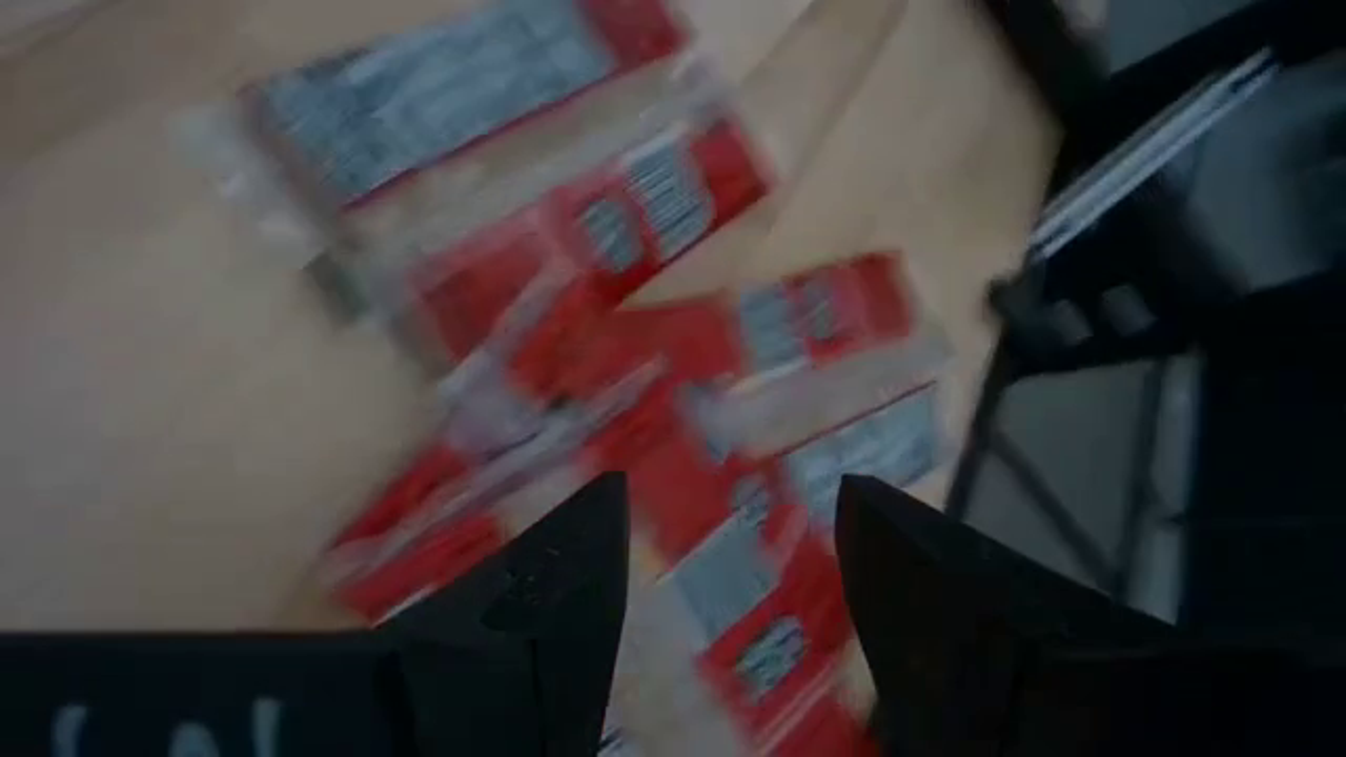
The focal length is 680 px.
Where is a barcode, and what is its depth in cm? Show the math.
Location: (726, 579)
Endpoints: (688, 607), (761, 549)
Span in pixels = √((761 - 688)² + (607 - 549)²) = 93 px
Physical span ≈ 2.9 cm
Depth = focal length · physical span / span in pixels = 680 · 2.9 / 93 = 21.2 cm
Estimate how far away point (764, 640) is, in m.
0.210
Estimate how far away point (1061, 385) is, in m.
2.050
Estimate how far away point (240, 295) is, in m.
0.171
